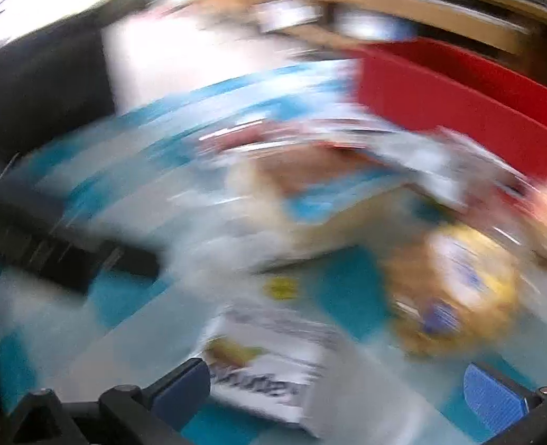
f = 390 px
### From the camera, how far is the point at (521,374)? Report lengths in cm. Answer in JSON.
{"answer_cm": 20.9}

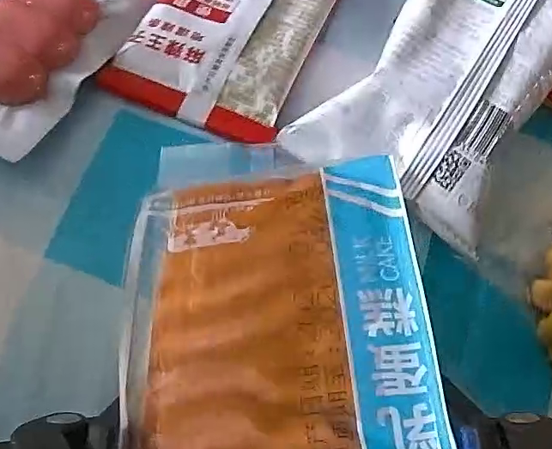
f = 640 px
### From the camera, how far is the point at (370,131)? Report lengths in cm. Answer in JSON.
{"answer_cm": 20.9}

